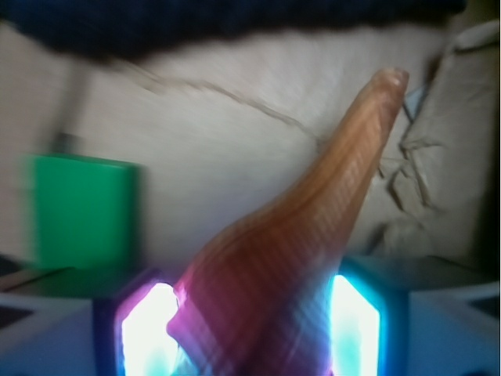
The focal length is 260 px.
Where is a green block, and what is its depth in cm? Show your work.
Location: (86, 197)
Edge pixels: (35, 210), (139, 212)
Size in pixels = sqrt((139 - 35)^2 + (212 - 210)^2) = 104 px
Real size ≈ 3.2 cm
Depth = focal length * real size / size in pixels = 260 * 3.2 / 104 = 8.0 cm
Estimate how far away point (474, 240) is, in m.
0.078
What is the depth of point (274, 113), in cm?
7.8
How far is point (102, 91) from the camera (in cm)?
8.0
